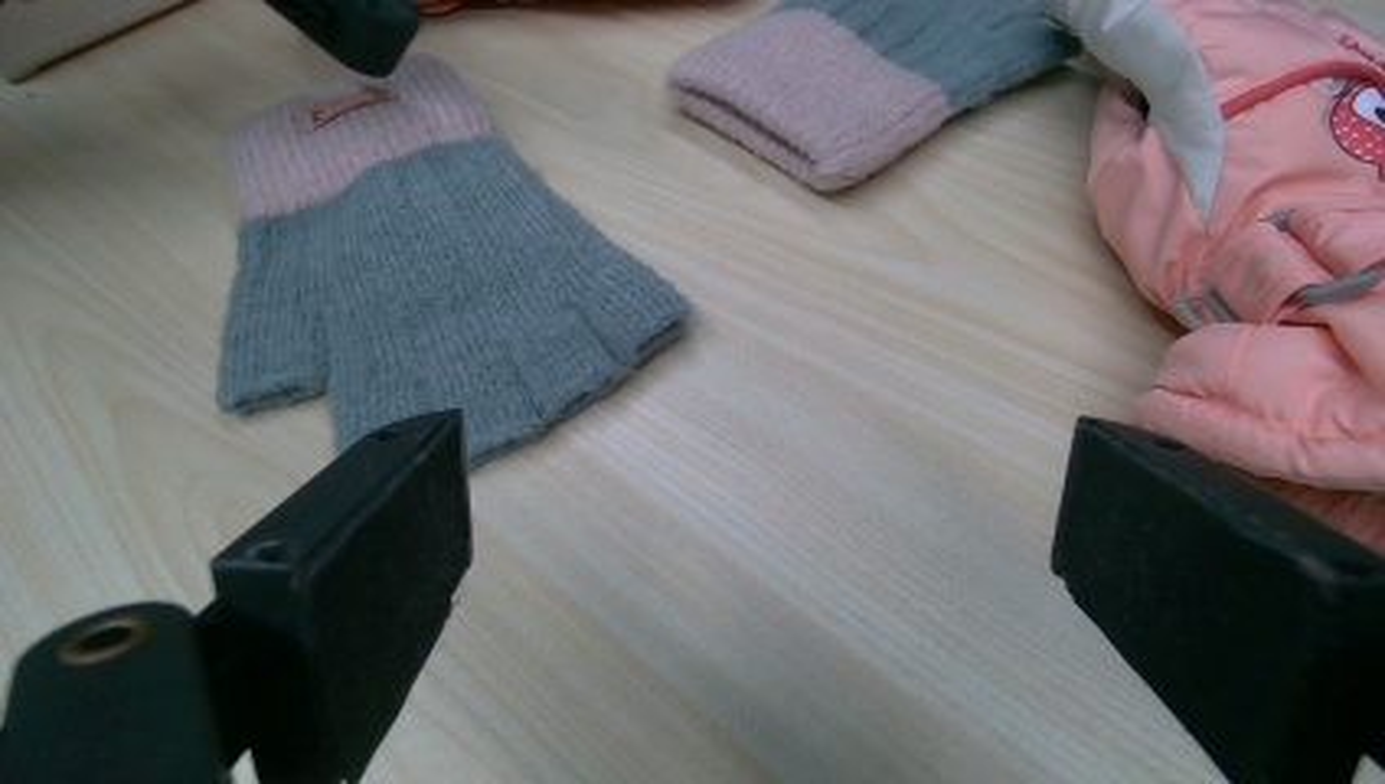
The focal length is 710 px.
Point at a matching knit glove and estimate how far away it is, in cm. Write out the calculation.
Pixel: (436, 295)
Edges: (290, 403), (523, 165)
Apparent size = √((523 − 290)² + (403 − 165)²) = 333 px
Physical size ≈ 9.7 cm
Depth = focal length × physical size / apparent size = 710 × 9.7 / 333 = 20.7 cm
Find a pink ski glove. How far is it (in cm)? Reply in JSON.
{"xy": [1239, 174], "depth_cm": 15.3}
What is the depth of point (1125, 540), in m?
0.082
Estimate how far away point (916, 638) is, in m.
0.140
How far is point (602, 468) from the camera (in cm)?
16.7
